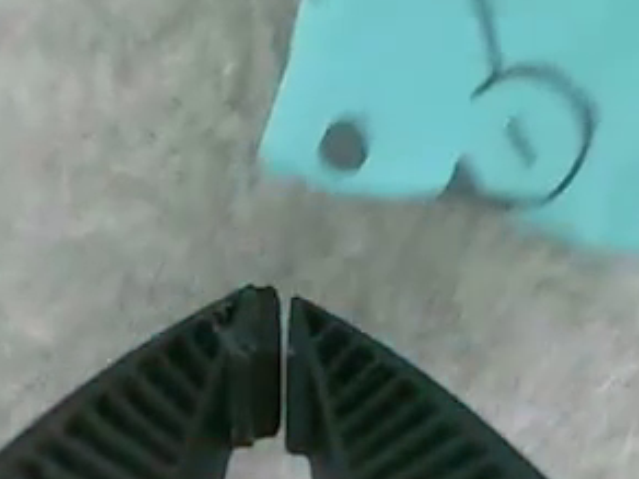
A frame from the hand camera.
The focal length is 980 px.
Prompt: How far away from the viewer does the surface at <79, 407> sit?
[A] 69 mm
[B] 107 mm
[C] 44 mm
[D] 28 mm
Response: [B]

Prompt: How far away from the viewer does the surface at <132, 434> sit?
[A] 106 mm
[B] 66 mm
Response: [A]

Prompt: How far away from the viewer does the surface at <114, 189> sit?
[A] 237 mm
[B] 359 mm
Response: [A]

Prompt: How far away from the viewer does the surface at <12, 68> sit?
[A] 103 mm
[B] 225 mm
Response: [B]

Prompt: How far away from the viewer does the surface at <250, 252> sit?
[A] 166 mm
[B] 244 mm
Response: [B]

